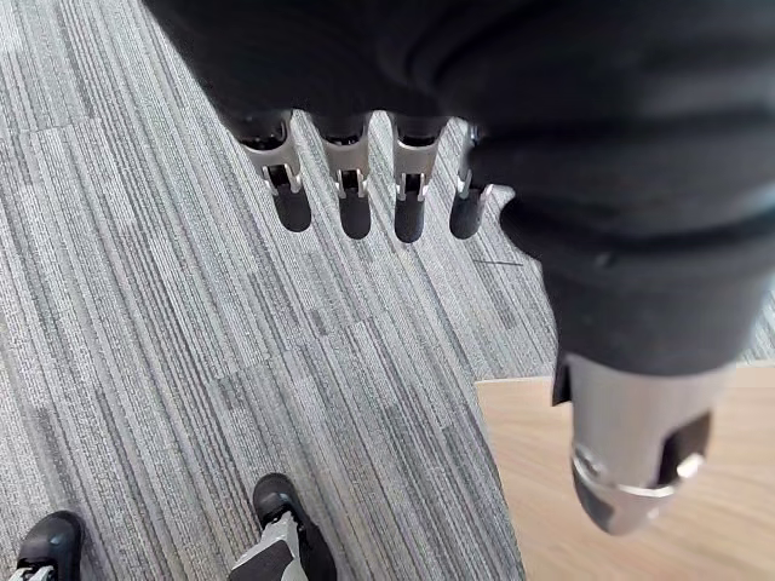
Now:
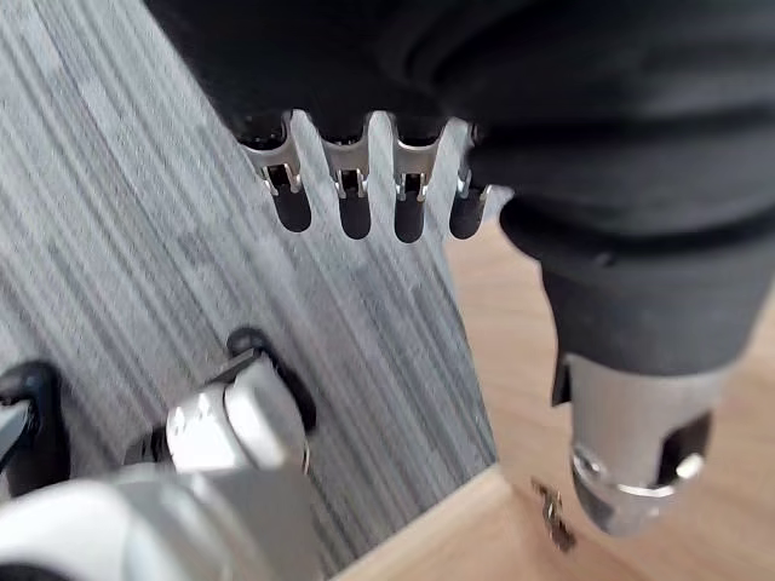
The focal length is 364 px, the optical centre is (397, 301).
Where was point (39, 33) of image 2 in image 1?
[120, 196]
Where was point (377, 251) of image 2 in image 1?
[408, 388]
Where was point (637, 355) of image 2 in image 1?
on the gripper
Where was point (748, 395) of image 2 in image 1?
out of view
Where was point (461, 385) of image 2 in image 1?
[498, 543]
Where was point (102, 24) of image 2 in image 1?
[177, 190]
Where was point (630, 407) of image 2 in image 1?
on the gripper
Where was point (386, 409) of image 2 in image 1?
[415, 573]
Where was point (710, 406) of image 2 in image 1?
on the gripper
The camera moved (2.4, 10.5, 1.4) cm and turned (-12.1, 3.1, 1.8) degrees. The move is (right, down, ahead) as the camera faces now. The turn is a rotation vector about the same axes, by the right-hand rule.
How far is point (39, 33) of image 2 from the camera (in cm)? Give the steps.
Same point in image 1: (120, 196)
Lens distortion: too large to triangulate
Estimated depth ≈ 48.1 cm
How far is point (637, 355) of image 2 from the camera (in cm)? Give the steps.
Same point in image 1: it moves with the camera, so can't triangulate
Estimated depth ≈ 5.1 cm
